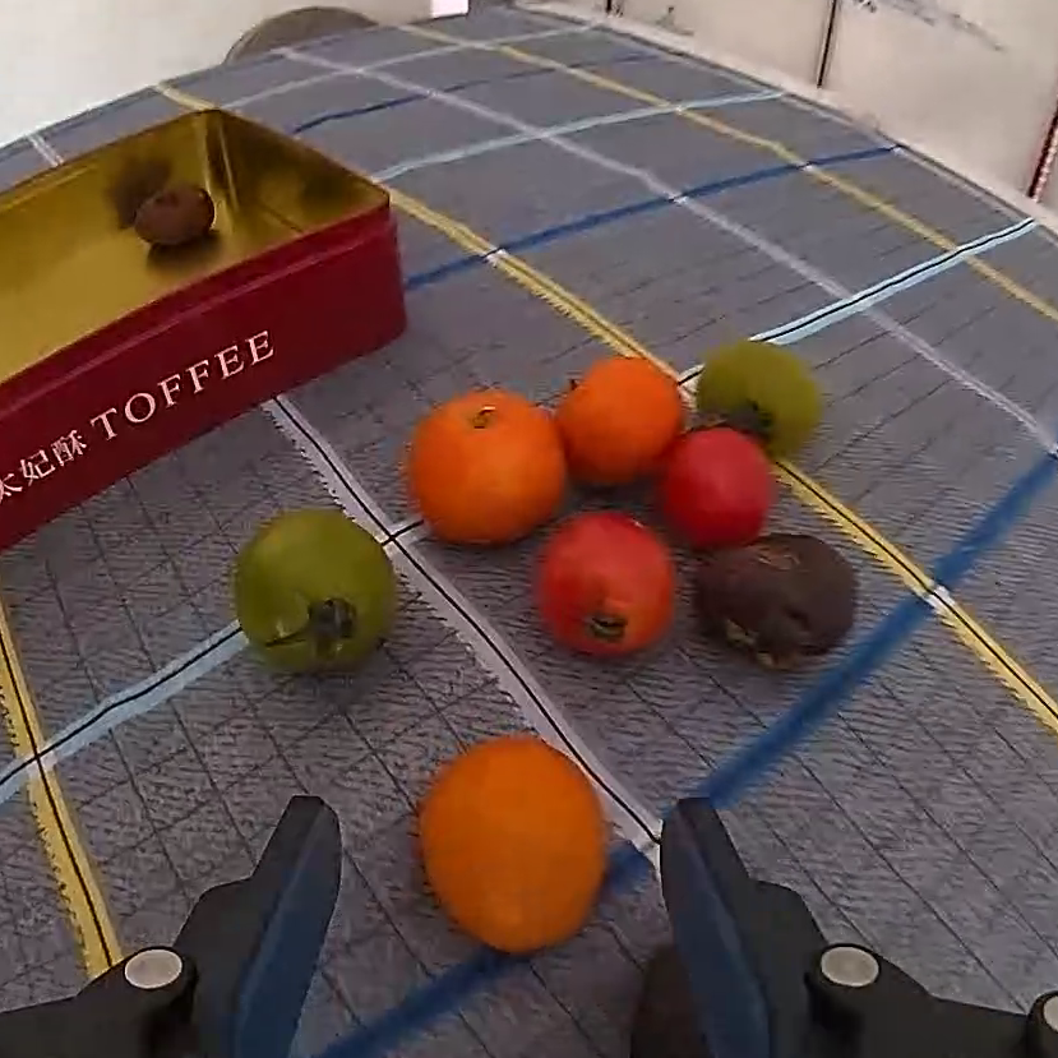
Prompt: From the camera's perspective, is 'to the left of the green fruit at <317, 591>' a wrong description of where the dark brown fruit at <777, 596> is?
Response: yes

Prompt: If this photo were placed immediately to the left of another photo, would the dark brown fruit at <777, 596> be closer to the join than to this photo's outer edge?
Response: yes

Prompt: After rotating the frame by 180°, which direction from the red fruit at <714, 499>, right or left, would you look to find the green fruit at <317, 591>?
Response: right

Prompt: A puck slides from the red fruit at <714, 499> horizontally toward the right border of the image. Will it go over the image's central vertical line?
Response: no

